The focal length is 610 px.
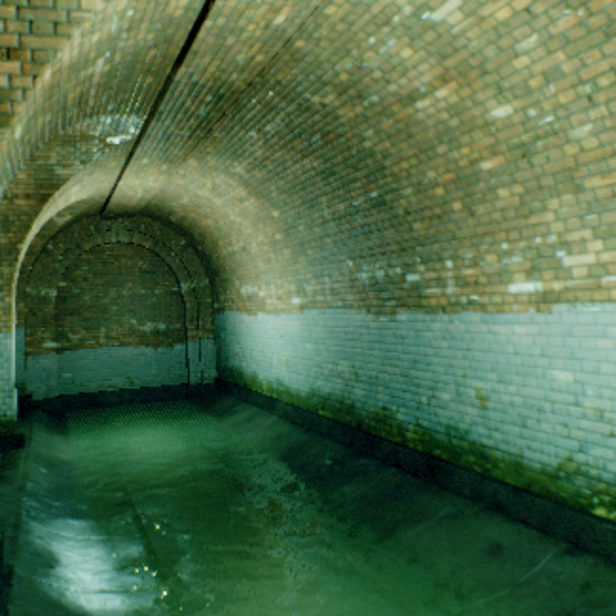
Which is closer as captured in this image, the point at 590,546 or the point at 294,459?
the point at 590,546

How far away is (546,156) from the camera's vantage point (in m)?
5.04

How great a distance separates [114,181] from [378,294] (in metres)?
5.45

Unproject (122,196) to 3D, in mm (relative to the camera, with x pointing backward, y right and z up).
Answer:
(-11306, -3633, 2171)

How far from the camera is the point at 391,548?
5.87 metres

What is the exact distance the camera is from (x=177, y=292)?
49.5 ft

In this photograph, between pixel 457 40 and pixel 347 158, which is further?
pixel 347 158

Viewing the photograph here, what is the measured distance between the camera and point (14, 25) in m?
3.66

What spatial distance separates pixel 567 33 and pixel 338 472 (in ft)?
18.1

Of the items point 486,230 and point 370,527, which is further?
point 370,527

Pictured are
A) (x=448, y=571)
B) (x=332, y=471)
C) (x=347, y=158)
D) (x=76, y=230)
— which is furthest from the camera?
(x=76, y=230)

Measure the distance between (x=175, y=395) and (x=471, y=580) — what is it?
35.6 ft

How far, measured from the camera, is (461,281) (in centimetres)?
633

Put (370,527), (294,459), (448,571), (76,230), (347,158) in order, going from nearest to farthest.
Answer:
(448,571) < (370,527) < (347,158) < (294,459) < (76,230)

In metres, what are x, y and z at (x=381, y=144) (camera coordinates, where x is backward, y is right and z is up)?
(-6.51, 0.72, 1.70)

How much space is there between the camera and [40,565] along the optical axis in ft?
16.2

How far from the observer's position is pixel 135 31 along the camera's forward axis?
15.0ft

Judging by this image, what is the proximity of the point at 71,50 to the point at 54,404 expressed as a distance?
11.2 m

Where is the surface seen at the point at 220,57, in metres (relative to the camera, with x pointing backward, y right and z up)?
(-5.39, -0.81, 2.26)

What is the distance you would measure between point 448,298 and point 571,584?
2794mm

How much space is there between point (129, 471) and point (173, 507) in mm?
2025

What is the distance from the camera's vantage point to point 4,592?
13.8 feet

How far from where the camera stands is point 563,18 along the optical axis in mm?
4209
